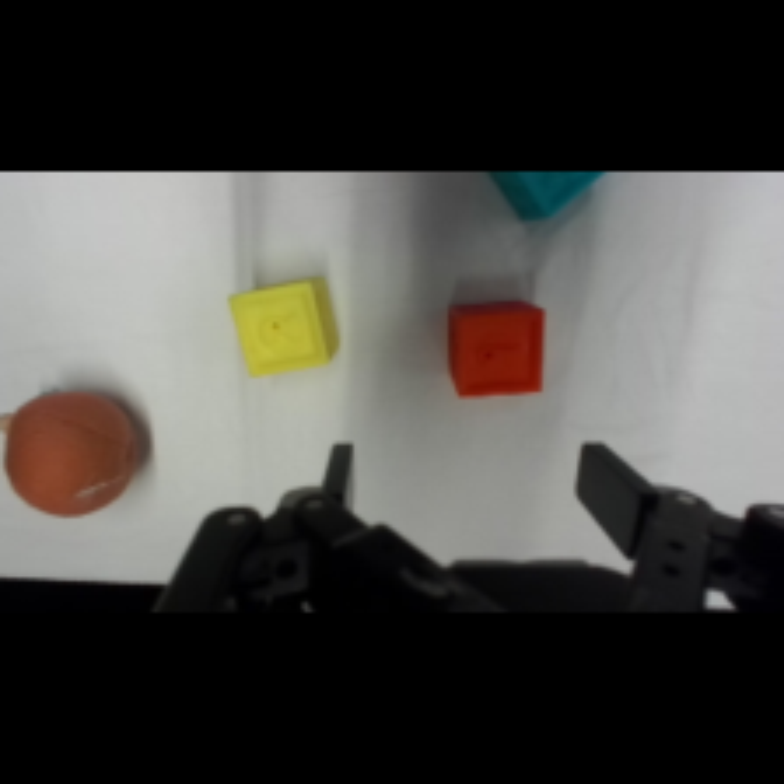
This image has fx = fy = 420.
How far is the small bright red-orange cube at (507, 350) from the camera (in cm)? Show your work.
Real size ≈ 6.0 cm
Endpoints: (449, 350), (540, 350)
Size in the image = 540 − 449 = 91 px
Distance = focal length × real size / size in the image = 420 × 6.0 / 91 = 27.7 cm
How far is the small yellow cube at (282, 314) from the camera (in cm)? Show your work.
Real size ≈ 5.7 cm
Endpoints: (276, 284), (295, 369)
Size in the image = √((295 − 276)² + (369 − 284)²) = 87 px
Distance = focal length × real size / size in the image = 420 × 5.7 / 87 = 27.5 cm
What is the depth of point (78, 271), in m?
0.322
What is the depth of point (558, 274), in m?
0.313
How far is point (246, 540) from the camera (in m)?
0.095
